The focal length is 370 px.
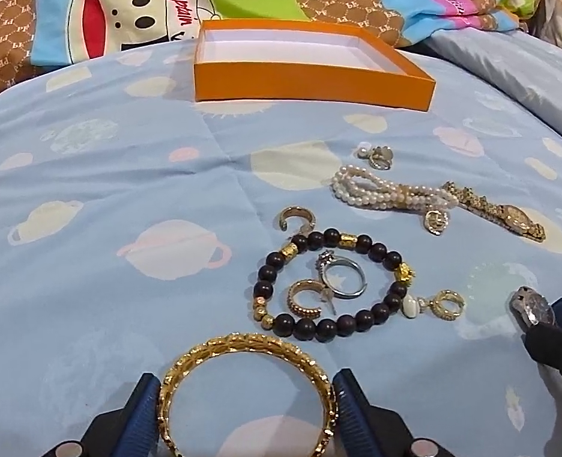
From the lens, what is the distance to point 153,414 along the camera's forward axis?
9.9 cm

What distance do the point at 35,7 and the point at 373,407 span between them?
1.991 ft

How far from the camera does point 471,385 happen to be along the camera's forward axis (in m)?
0.123

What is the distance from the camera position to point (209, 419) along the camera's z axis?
10.8 centimetres

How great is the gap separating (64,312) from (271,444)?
0.323 ft

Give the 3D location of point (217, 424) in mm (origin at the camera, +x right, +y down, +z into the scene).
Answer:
(-20, 64, 107)

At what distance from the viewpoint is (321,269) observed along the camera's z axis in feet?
0.518

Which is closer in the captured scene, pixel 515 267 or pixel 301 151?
pixel 515 267

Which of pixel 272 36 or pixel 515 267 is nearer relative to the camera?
pixel 515 267

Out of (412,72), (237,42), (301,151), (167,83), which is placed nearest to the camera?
(301,151)

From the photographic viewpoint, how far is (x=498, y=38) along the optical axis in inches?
21.90

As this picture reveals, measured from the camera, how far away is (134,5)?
1.318 feet

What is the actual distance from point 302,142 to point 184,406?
0.573 ft

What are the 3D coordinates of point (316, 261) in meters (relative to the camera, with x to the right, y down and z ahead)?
(0.016, 0.014, 0.164)

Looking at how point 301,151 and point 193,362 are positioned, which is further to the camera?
point 301,151

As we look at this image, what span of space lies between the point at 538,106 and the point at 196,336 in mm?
476

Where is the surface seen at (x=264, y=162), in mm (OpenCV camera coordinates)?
(-9, -39, 216)

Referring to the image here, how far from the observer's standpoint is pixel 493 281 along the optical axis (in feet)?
0.535

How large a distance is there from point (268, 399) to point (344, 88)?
0.252 m

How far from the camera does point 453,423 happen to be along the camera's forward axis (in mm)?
111

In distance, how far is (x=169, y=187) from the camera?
0.643 feet

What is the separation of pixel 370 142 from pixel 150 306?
0.177 meters

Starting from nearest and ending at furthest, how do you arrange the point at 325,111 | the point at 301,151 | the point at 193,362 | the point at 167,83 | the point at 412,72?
1. the point at 193,362
2. the point at 301,151
3. the point at 325,111
4. the point at 167,83
5. the point at 412,72
